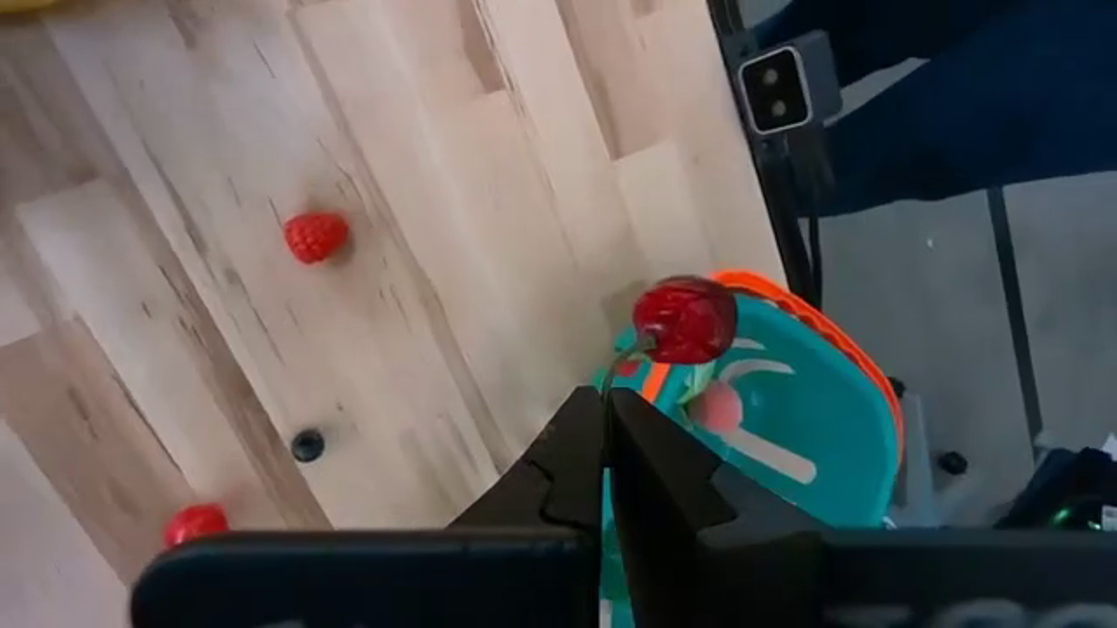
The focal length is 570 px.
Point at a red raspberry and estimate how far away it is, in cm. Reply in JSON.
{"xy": [316, 232], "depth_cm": 25.5}
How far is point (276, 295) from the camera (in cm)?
26.8
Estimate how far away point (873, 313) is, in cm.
164.2
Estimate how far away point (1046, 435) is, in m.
2.069
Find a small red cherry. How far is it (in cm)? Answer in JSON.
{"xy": [199, 522], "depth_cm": 25.4}
